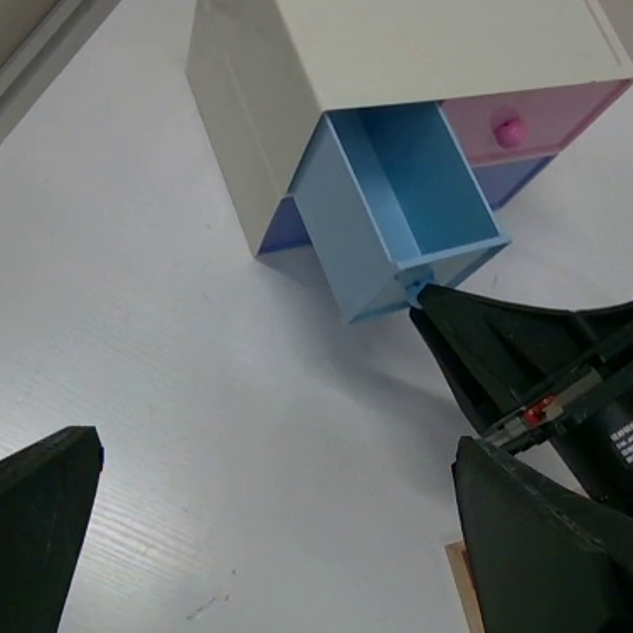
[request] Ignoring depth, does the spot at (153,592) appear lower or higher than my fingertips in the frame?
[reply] The spot at (153,592) is lower in the frame.
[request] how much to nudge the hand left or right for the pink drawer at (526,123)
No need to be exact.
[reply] Roughly 0.15 meters to the right.
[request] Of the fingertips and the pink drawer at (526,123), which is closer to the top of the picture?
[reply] The pink drawer at (526,123) is nearer the top of the picture than the fingertips.
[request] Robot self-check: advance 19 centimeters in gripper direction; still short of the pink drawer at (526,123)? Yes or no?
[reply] yes
